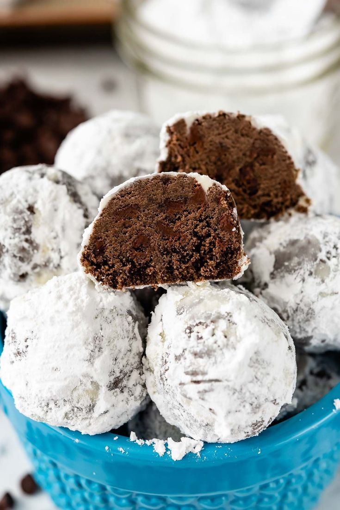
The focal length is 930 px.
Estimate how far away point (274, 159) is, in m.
0.233
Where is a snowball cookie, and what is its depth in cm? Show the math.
Pixel: (164, 233)
Opposite edges: (82, 244), (238, 224)
Size in the image = √((238 − 82)² + (244 − 224)²) = 157 px
Actual size ≈ 3.5 cm
Distance from the camera = focal length × actual size / size in the image = 930 × 3.5 / 157 = 20.7 cm
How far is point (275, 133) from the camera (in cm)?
23.0
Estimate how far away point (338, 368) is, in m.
0.238
